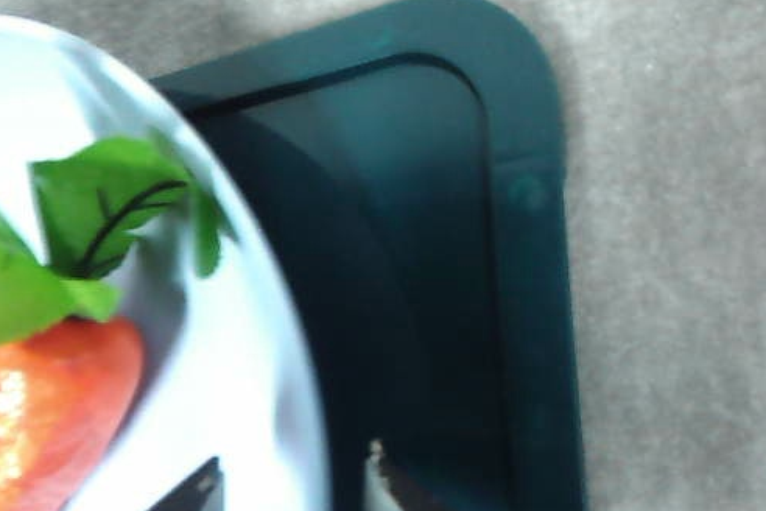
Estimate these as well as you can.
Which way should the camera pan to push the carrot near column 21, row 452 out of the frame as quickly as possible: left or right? right
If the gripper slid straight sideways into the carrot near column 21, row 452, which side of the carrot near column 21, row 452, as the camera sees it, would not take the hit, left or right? left
